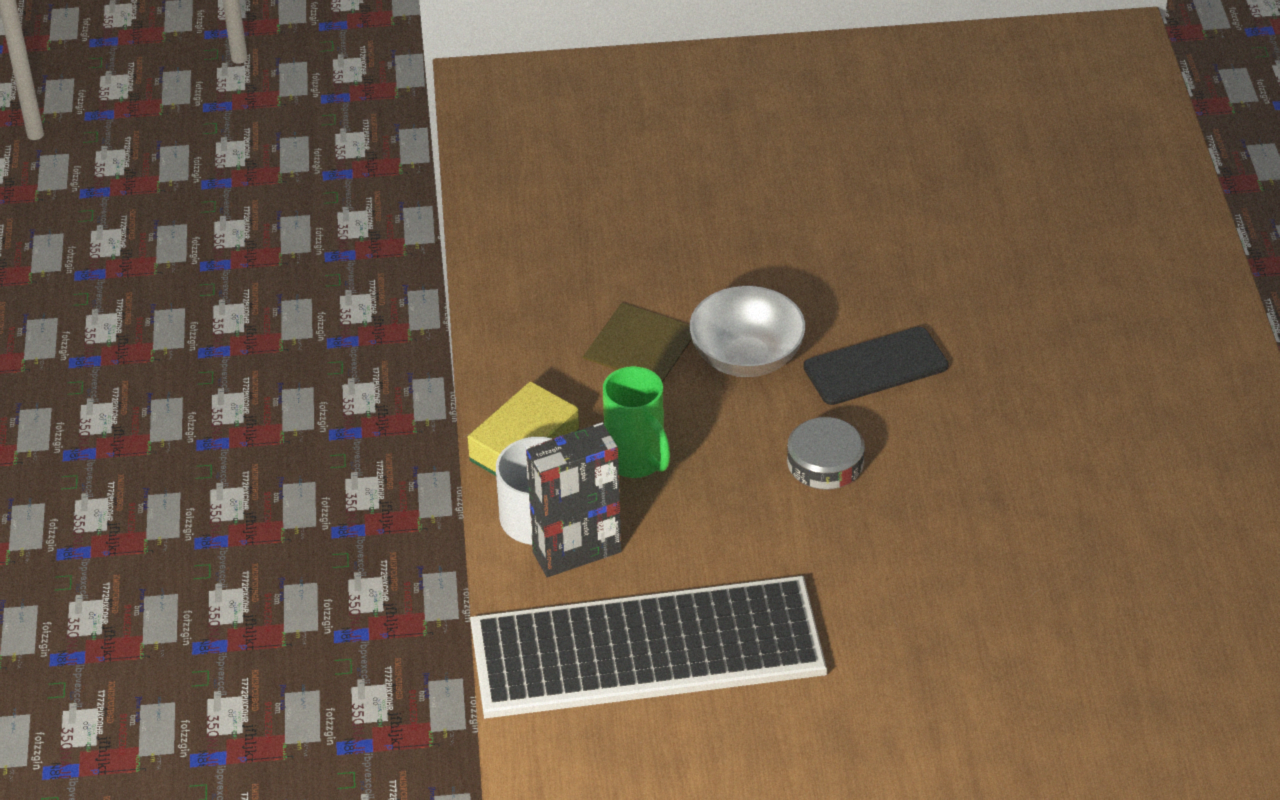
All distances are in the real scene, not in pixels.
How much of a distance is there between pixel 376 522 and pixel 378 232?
63.6 cm

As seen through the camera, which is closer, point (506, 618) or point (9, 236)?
point (506, 618)

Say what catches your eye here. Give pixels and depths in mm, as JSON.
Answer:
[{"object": "bowl", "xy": [747, 330], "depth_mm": 3407}, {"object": "mug", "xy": [636, 421], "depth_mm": 3188}]

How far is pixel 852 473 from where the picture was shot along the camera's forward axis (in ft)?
10.583

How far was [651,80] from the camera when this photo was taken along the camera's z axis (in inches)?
147.27

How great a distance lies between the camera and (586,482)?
307.3cm

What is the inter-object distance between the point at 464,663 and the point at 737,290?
0.936 m

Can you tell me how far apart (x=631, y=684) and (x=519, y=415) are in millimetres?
388

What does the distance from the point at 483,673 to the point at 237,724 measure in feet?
3.548

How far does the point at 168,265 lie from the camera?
184.89 inches

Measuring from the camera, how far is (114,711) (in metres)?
4.055

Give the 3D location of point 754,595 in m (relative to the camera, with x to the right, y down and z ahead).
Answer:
(0.121, 0.207, 3.105)

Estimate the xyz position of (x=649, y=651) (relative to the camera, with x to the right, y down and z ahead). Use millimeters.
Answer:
(10, 262, 3057)

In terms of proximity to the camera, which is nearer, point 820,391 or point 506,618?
point 506,618

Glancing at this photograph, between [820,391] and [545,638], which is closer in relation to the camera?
[545,638]

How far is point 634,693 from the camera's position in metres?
3.021

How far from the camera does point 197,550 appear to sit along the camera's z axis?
4.263 metres

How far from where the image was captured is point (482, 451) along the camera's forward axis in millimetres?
3243
